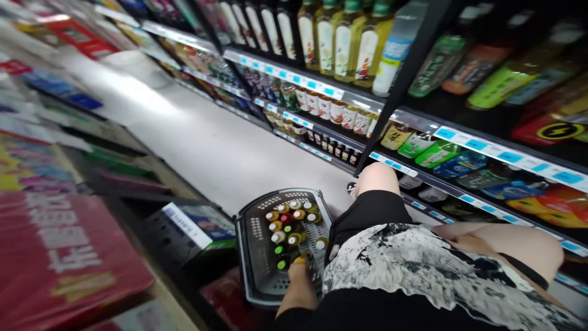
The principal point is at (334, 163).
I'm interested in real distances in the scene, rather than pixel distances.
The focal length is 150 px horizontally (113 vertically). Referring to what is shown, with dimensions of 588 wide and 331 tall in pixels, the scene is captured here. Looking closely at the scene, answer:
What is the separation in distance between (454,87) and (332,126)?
0.498 meters

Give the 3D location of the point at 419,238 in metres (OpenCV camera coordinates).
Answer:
(0.203, 0.238, 0.351)

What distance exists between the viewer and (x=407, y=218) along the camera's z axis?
19.12 inches

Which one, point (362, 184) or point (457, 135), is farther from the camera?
point (362, 184)

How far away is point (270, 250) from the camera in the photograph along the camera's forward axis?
27.25 inches

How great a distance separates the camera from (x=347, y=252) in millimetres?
368

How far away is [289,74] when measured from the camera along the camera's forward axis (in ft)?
1.791

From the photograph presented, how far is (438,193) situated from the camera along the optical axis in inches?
30.74

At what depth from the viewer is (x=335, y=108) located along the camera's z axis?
66.5 centimetres

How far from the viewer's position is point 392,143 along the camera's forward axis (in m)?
0.648

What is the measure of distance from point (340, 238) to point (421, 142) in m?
0.535

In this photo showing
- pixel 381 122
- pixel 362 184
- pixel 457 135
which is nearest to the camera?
pixel 457 135

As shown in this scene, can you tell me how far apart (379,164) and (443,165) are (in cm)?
25.2

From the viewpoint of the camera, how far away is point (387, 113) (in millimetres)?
445

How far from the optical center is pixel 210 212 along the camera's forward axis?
2.660 ft

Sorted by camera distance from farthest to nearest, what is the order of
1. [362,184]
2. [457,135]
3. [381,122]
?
[362,184] → [381,122] → [457,135]

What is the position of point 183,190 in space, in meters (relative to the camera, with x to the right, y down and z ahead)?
(-1.001, 0.229, 0.964)

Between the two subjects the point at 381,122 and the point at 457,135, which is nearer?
the point at 457,135

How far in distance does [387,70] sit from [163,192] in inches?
57.23

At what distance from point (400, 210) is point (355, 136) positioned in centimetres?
47.2

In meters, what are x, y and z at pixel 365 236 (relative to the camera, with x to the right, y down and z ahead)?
(0.083, 0.262, 0.398)

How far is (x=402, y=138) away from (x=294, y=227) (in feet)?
2.511
